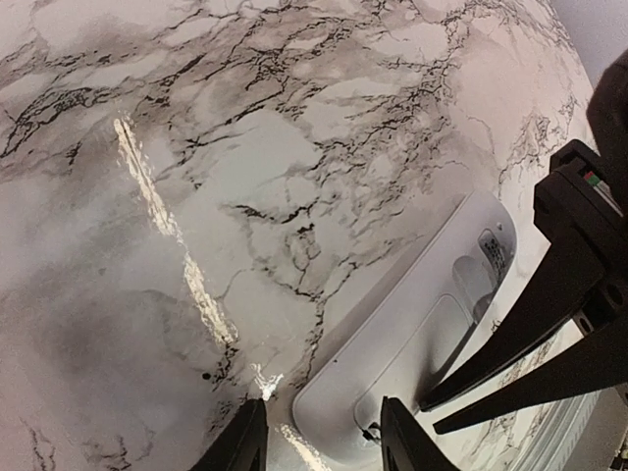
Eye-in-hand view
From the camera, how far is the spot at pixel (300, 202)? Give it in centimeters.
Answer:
11.9
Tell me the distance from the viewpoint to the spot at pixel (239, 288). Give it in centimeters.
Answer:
10.6
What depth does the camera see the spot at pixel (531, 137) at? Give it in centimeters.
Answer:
21.2
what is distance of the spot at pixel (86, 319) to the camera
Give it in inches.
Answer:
3.3
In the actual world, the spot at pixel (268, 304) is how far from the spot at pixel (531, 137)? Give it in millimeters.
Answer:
231
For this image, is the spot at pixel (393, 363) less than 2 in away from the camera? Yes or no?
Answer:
No
